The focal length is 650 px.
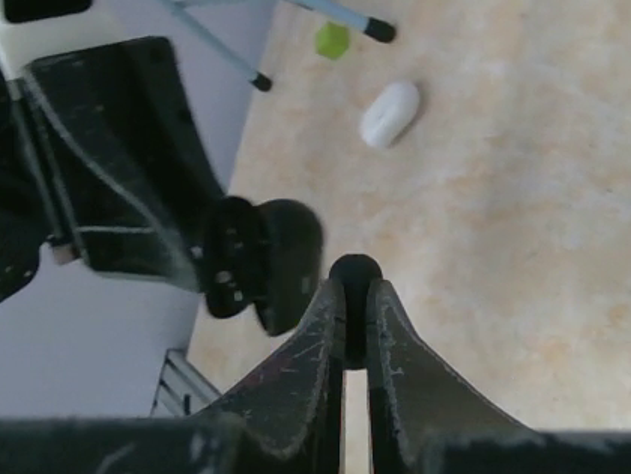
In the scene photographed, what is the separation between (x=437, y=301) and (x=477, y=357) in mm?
57

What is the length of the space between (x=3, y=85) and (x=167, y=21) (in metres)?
0.51

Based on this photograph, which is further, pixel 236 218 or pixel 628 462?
pixel 236 218

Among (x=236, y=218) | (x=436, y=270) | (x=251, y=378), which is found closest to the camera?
(x=251, y=378)

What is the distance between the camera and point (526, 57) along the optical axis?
0.44m

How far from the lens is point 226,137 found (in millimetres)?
882

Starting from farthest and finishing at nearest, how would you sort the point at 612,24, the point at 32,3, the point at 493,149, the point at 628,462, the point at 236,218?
the point at 493,149 → the point at 612,24 → the point at 32,3 → the point at 236,218 → the point at 628,462

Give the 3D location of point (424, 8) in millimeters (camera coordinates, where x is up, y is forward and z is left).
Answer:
(203, 560, -97)

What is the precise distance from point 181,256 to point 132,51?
10.4 centimetres

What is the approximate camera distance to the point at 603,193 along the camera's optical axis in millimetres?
369

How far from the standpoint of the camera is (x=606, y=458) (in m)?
0.03

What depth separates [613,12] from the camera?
384 mm

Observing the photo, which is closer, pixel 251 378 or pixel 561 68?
pixel 251 378

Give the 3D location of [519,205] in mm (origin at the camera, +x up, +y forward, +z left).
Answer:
(21, 425, -137)

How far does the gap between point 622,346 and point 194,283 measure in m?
0.23

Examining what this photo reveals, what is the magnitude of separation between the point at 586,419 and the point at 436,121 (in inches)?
10.23

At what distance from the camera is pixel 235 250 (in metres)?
0.26

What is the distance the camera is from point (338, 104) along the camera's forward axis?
65.6cm

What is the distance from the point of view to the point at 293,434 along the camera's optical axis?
0.07 m

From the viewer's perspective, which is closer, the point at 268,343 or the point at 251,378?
the point at 251,378

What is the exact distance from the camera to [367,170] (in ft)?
1.93

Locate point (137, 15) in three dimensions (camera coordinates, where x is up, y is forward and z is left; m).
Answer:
(0.273, 0.811, 0.218)
